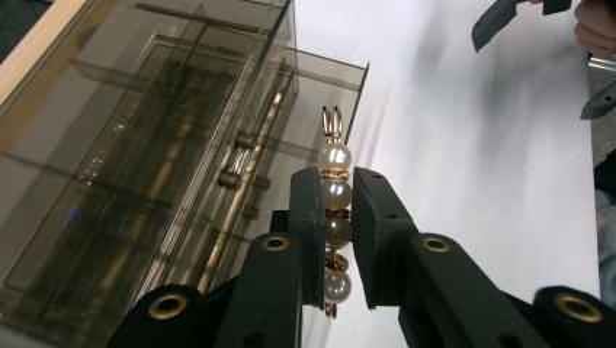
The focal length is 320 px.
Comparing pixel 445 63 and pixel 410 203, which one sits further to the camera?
pixel 445 63

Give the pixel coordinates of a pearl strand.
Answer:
(336,218)

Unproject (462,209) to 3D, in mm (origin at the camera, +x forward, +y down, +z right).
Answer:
(263, 30, 129)

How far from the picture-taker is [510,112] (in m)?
0.298

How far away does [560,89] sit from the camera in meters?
0.307

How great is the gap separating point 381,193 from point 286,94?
0.679 feet

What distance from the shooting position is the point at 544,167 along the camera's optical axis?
277 millimetres

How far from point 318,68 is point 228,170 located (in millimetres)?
120

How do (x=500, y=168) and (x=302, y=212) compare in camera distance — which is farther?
(x=500, y=168)

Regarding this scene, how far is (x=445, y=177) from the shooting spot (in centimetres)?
27.4

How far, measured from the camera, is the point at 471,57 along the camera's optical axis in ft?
1.054

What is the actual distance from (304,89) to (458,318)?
28.2 centimetres

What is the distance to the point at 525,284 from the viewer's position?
24.0cm

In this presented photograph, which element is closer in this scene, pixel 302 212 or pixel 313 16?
pixel 302 212

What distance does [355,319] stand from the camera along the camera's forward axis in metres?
0.232

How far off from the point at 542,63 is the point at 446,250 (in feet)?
1.150

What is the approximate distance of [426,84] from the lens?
310mm

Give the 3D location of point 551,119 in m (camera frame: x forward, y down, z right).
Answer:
(0.295, -0.052, 0.229)
